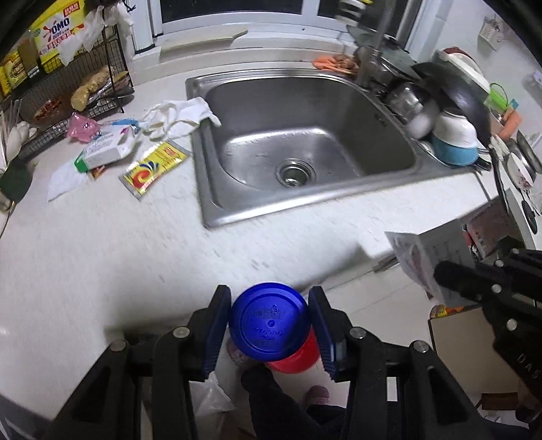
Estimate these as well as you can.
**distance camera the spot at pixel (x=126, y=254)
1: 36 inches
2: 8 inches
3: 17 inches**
2

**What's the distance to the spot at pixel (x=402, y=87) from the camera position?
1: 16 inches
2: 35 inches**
1

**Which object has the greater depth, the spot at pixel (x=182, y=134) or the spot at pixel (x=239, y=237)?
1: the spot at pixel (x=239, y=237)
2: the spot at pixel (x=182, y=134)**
2

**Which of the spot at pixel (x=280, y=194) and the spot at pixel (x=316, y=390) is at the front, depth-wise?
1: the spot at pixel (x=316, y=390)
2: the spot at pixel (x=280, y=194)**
2

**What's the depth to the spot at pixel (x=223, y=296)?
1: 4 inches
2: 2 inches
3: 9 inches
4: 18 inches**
1

